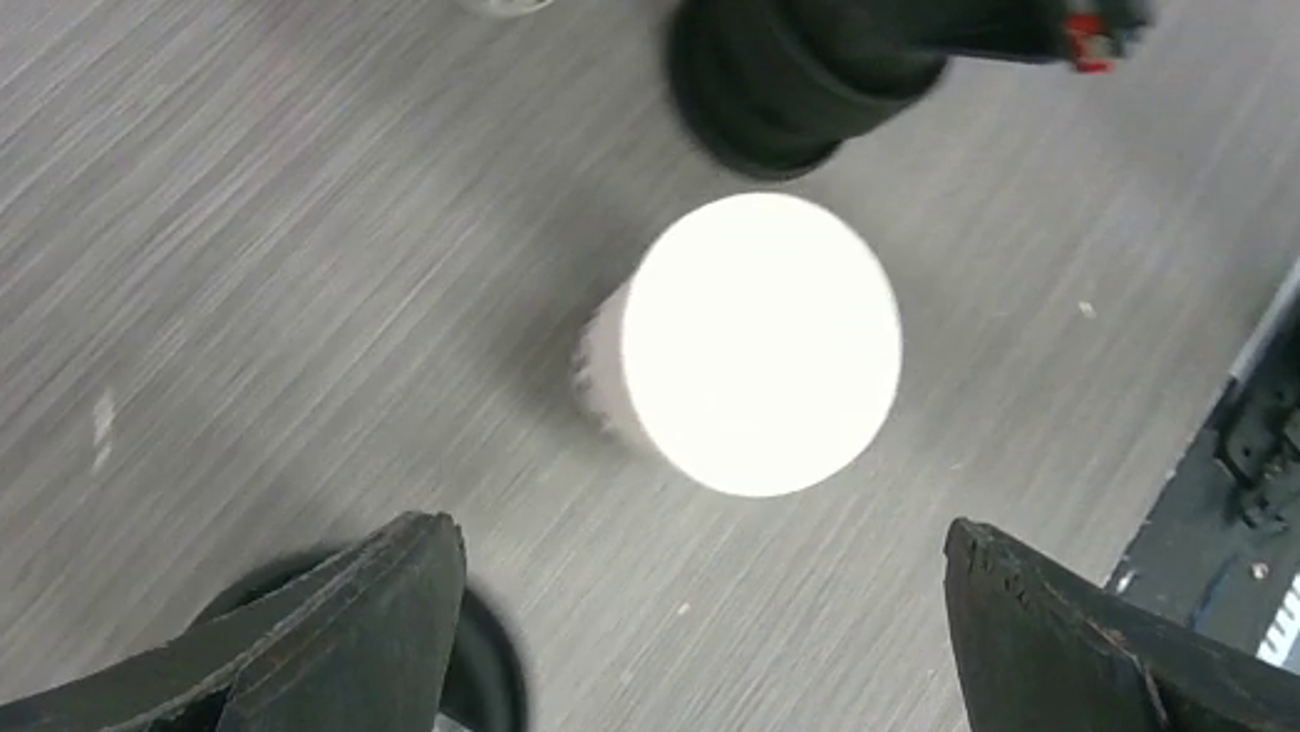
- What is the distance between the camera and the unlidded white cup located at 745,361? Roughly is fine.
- about 0.28m
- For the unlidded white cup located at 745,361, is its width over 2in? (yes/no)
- yes
